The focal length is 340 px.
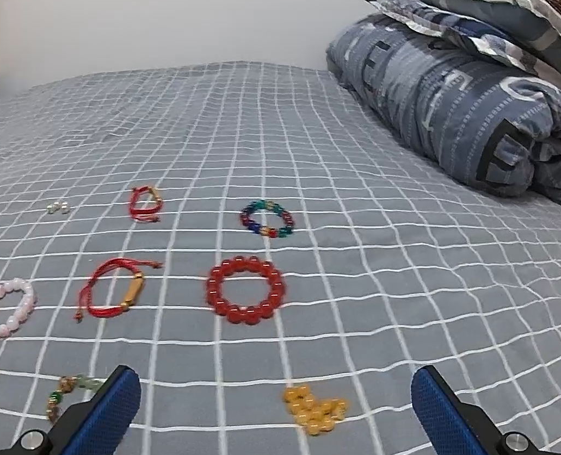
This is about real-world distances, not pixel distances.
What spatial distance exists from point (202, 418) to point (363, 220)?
0.927 ft

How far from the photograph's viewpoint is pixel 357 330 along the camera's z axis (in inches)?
10.07

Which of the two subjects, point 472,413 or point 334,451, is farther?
point 334,451

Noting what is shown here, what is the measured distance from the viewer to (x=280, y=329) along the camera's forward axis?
0.834ft

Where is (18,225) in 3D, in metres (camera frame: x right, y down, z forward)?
(-0.345, -0.017, 0.345)

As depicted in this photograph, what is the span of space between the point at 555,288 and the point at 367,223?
255mm

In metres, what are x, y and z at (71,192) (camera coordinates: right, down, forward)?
(-0.306, -0.062, 0.424)

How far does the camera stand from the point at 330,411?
0.194 meters

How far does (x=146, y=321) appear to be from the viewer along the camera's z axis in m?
0.247

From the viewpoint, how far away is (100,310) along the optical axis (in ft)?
0.796

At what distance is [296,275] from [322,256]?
0.130 ft

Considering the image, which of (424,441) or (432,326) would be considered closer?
(424,441)

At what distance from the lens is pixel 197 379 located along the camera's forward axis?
0.209m

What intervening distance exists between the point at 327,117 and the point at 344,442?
779 mm

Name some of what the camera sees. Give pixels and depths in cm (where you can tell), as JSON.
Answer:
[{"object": "pink bead bracelet", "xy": [7, 308]}, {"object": "gold tube", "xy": [133, 288], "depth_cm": 26.6}, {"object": "brown-green bead bracelet", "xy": [67, 393]}, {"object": "red bead bracelet", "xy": [245, 290]}, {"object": "multicolour bead bracelet", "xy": [266, 218]}, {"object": "small red cord bracelet", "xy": [145, 202]}]

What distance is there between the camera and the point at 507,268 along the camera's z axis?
331 mm

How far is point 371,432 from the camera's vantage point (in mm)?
180

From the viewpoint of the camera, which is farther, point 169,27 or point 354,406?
point 169,27
